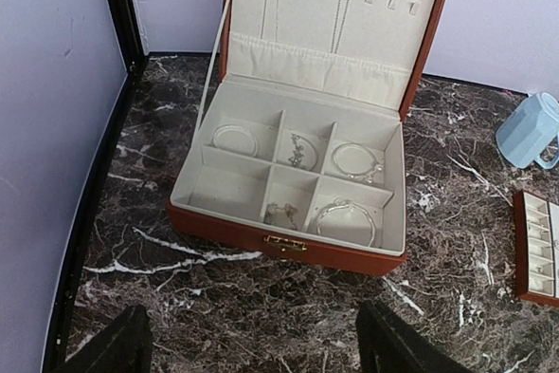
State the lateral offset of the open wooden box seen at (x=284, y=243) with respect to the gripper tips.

Taken left-right from the claw, the open wooden box seen at (x=284, y=243) is located 3.0 centimetres to the right.

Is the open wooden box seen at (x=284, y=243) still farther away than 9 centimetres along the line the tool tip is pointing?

Yes

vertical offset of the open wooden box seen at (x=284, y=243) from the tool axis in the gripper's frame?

The up/down move of the end effector in its own frame that lines it up with the open wooden box seen at (x=284, y=243) is 10.7 centimetres down.

